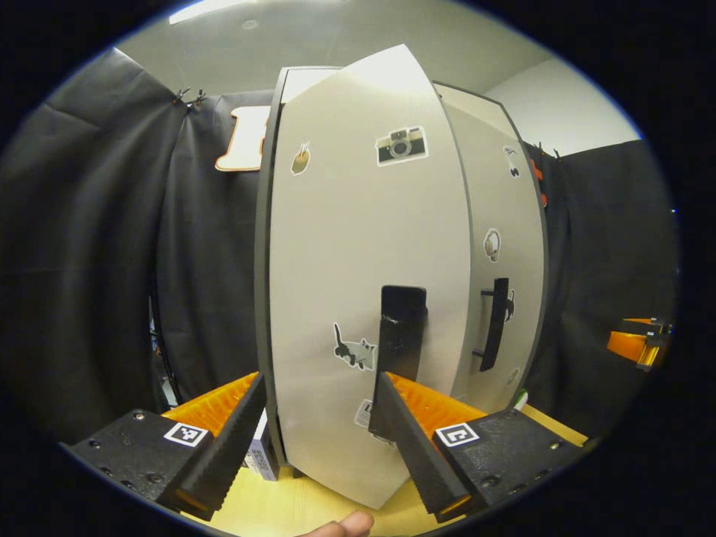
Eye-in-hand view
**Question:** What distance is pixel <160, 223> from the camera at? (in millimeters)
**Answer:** 505 millimeters

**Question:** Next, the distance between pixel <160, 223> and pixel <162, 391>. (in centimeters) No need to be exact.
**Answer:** 61 centimeters

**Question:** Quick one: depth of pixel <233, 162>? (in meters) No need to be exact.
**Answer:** 0.56 meters

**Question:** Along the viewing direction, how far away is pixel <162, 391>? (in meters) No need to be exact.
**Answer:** 0.47 meters

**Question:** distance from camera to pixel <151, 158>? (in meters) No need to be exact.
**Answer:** 0.42 meters

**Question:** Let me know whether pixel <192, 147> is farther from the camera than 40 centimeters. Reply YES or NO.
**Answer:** YES

